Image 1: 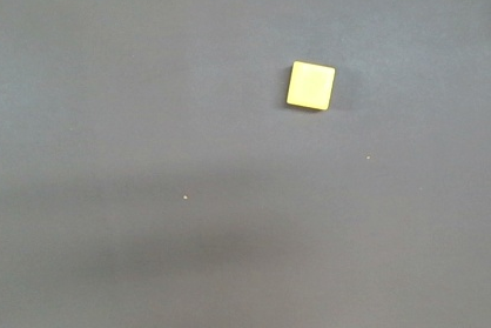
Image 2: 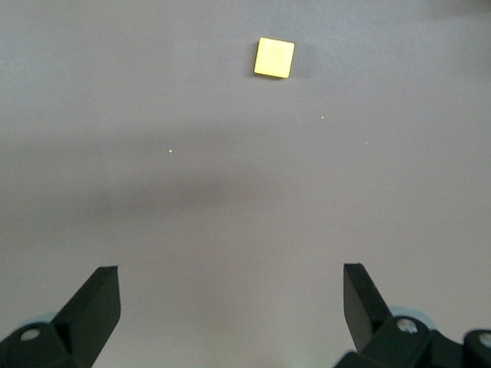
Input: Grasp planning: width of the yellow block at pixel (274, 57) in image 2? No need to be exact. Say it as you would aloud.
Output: Fifty-three millimetres.
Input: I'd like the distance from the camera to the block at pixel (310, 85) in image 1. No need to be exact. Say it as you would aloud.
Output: Five hundred thirty-seven millimetres.
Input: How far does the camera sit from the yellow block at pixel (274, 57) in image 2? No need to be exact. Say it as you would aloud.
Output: Five hundred forty-three millimetres.
